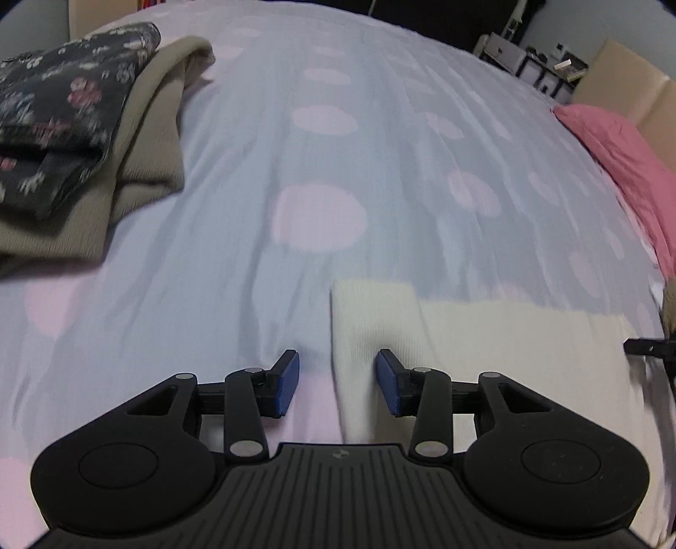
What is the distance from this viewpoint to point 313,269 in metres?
0.20

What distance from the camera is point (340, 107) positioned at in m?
0.33

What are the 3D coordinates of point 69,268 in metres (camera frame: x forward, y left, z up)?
(0.145, 0.172, 0.010)

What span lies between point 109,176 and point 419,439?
0.22m

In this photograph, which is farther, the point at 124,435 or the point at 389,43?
the point at 389,43

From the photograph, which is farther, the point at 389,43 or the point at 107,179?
the point at 389,43

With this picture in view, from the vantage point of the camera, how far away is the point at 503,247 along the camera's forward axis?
270 millimetres

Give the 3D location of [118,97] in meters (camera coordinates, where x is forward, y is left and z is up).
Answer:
(0.147, 0.152, 0.127)

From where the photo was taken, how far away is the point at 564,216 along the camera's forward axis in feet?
1.18

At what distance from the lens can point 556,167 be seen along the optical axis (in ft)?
1.54

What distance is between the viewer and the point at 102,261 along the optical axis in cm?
15.6

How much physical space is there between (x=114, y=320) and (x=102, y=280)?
30mm

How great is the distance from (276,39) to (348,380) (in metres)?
0.60

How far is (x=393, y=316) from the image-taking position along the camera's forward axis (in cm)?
19.2

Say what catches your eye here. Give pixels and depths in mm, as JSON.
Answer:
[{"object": "cream garment", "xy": [486, 338], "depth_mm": 204}, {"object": "bed", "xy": [338, 148], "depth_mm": 278}]

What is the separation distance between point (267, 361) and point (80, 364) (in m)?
0.11

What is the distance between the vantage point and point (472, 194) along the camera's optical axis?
30.3 cm

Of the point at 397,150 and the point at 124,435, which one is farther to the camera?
the point at 397,150
